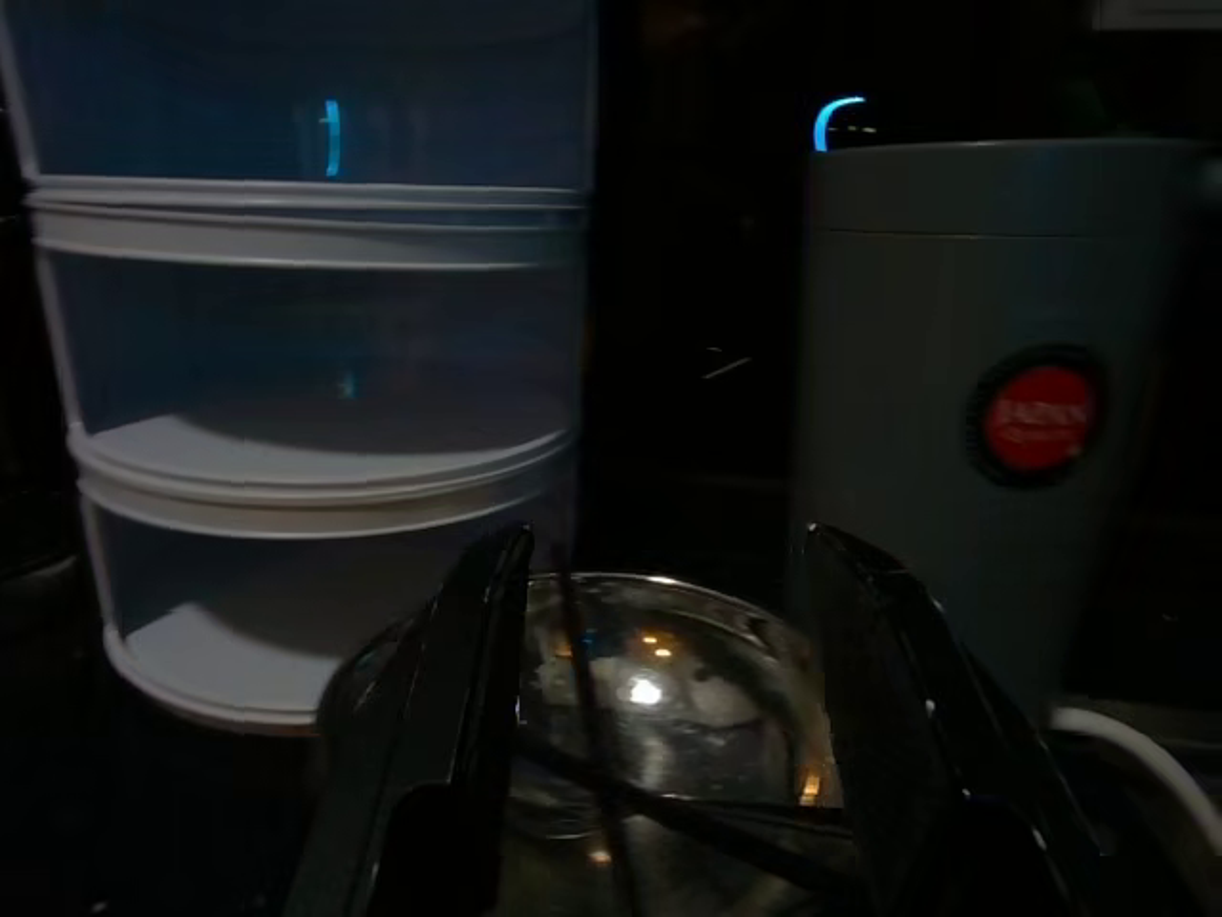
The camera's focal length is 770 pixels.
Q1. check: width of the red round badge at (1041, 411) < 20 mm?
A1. no

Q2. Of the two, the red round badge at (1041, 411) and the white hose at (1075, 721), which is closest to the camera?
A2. the red round badge

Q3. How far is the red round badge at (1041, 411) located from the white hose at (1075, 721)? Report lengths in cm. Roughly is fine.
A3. 19 cm

